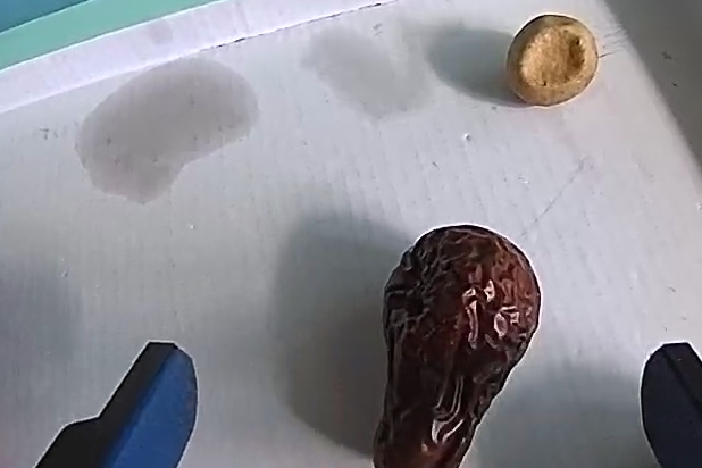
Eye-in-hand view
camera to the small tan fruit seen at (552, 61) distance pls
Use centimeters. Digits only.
18.3
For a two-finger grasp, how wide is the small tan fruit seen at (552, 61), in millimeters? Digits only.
25
